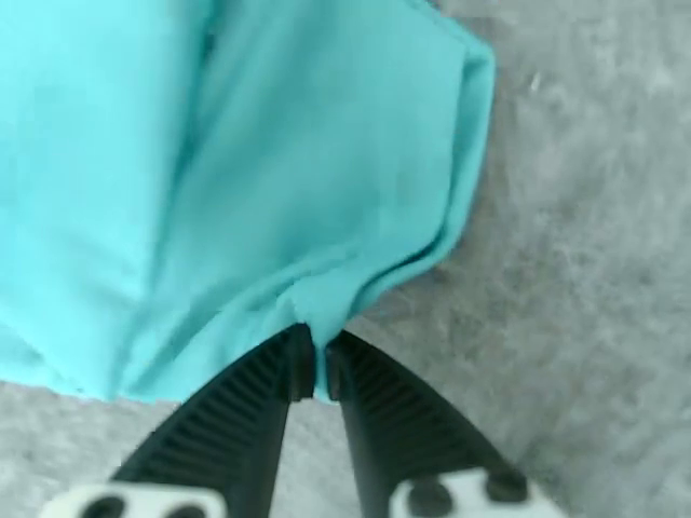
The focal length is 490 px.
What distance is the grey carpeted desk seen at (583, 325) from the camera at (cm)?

Around 13.9 cm.

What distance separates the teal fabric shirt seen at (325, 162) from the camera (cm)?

Around 12.8 cm.

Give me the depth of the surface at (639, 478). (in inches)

Around 5.9 in.

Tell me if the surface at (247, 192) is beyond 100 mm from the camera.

Yes.

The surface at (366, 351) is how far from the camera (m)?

Around 0.118 m.

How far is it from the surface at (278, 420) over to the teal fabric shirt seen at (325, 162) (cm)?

Around 6.5 cm.

